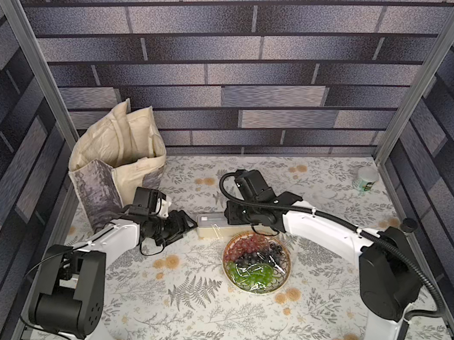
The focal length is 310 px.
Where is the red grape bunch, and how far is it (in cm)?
(243, 245), 93.1 cm
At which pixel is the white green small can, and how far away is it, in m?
(368, 175), 1.086 m
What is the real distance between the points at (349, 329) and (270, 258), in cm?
27.1
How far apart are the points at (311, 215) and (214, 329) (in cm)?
44.1
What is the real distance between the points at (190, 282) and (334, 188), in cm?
61.5
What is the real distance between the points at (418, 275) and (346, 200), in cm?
69.6
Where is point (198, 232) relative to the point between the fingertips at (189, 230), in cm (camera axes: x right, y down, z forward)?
2.3, 1.5, 5.6
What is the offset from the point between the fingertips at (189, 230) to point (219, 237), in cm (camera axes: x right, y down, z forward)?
9.0, 2.4, 1.4
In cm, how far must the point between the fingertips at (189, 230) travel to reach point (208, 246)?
9.6
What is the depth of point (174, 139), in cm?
121.9
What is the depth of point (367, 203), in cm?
109.9
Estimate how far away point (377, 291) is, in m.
0.497
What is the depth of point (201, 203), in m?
1.094
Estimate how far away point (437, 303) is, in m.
0.431
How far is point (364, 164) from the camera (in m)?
1.213
